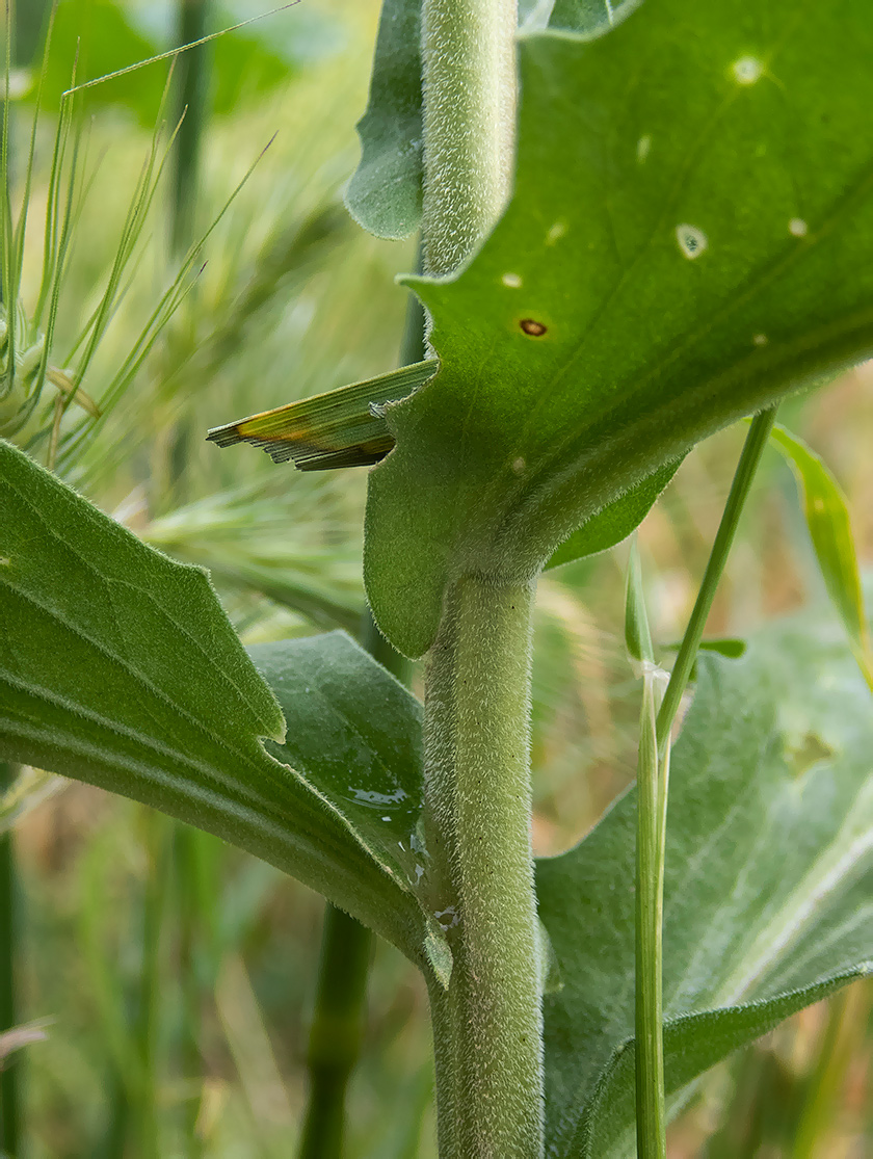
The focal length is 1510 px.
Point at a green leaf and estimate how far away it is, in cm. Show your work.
Position in the image: (352, 741)
Opposite edges: (299, 641), (422, 936)
Span in the image = √((422 - 299)² + (936 - 641)²) = 320 px
Actual span ≈ 3.5 cm
Depth = focal length × actual span / span in the image = 1510 × 3.5 / 320 = 16.5 cm
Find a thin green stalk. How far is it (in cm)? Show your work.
Position in the image: (713, 571)
Opposite edges: (658, 747), (772, 406)
Span in the image = √((772 - 658)² + (747 - 406)²) = 360 px
Actual span ≈ 3.7 cm
Depth = focal length × actual span / span in the image = 1510 × 3.7 / 360 = 15.5 cm
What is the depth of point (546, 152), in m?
0.123
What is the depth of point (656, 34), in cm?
11.9
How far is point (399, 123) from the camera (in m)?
0.175
